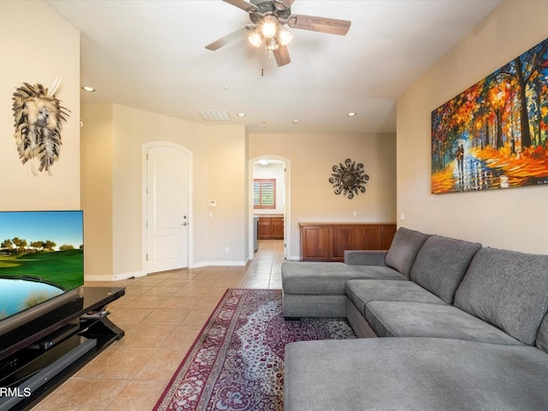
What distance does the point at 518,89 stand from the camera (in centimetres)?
180

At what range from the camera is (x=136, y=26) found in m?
2.21

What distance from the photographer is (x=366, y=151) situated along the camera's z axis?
583 cm

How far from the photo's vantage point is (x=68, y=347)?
1868mm

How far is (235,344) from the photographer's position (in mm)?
2191

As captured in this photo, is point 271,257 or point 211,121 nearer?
point 211,121

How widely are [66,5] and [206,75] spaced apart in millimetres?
1370

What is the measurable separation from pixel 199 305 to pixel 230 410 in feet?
5.47

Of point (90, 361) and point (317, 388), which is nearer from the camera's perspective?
point (317, 388)

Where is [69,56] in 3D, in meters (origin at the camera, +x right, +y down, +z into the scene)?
(-1.74, -1.27, 2.14)

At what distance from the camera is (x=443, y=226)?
273 cm

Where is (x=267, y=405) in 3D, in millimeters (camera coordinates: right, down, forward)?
(-42, 1187, 1516)

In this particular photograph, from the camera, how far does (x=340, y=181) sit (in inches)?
230

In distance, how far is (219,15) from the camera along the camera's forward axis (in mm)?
2086

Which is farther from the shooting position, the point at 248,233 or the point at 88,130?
the point at 248,233

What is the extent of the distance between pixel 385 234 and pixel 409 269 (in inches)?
112

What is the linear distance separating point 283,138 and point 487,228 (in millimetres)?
4395

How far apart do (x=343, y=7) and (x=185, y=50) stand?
154 cm

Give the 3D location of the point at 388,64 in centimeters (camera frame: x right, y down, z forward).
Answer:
(126, -156, 285)

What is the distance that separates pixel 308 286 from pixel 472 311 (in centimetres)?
129

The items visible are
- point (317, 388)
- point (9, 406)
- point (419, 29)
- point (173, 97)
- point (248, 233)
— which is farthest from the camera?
point (248, 233)

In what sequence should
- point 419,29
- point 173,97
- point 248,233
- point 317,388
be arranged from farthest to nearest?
point 248,233
point 173,97
point 419,29
point 317,388

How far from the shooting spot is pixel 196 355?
2024mm
